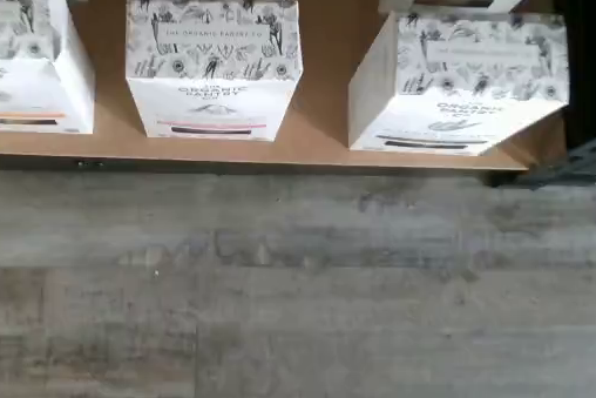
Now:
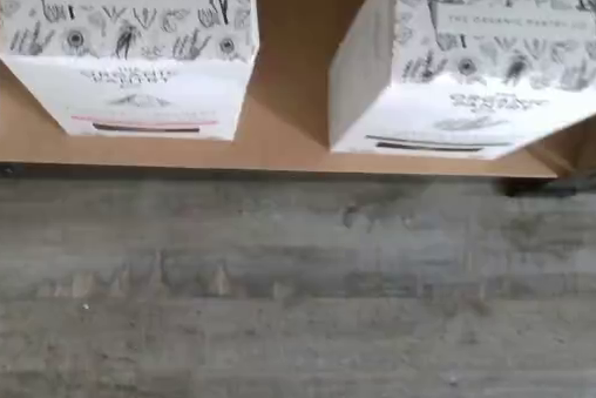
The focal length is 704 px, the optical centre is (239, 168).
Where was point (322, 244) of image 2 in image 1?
[342, 225]
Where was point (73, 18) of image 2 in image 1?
[176, 52]
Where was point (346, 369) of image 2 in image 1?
[362, 323]
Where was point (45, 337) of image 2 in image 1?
[125, 296]
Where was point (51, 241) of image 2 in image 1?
[128, 221]
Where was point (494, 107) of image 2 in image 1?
[469, 112]
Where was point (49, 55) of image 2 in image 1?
[160, 77]
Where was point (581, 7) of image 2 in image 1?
[528, 42]
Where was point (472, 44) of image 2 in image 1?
[451, 68]
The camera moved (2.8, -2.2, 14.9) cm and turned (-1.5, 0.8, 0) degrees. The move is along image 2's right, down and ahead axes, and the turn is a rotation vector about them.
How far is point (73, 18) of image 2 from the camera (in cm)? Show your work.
Match in image 1: (176, 52)
Lens distortion: small
Without the rotation = (176, 52) rotated by (1.5, -0.8, 0) degrees = (166, 33)
Disparity in x = 166 − 73 = 93 px
Pixels from centre = 166 − 239 = -73 px
Depth = (focal length × move right − pixels from centre × move ahead) ÷ disparity = (704 × 2.8 − (-73) × 14.9) ÷ 93 = (1971.2 − (-1087.7)) ÷ 93 = 3058.9 ÷ 93 = 32.9 cm
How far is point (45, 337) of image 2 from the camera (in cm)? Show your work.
Match in image 1: (125, 296)
Lens distortion: small
Without the rotation = (125, 296) rotated by (1.5, -0.8, 0) degrees = (115, 277)
Disparity in x = 115 − 45 = 70 px
Pixels from centre = 115 − 239 = -124 px
Depth = (focal length × move right − pixels from centre × move ahead) ÷ disparity = (704 × 2.8 − (-124) × 14.9) ÷ 70 = (1971.2 − (-1847.6)) ÷ 70 = 3818.8 ÷ 70 = 54.6 cm
